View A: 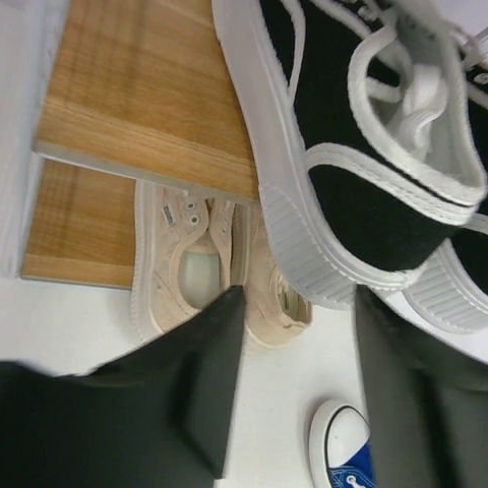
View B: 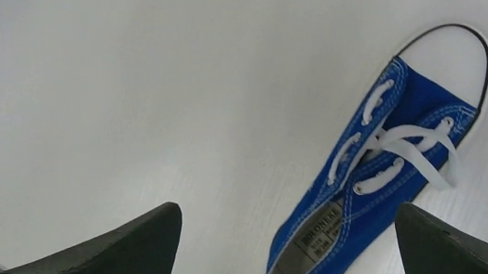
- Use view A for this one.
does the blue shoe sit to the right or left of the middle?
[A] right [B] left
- [A]
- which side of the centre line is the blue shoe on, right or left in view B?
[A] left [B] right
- [B]
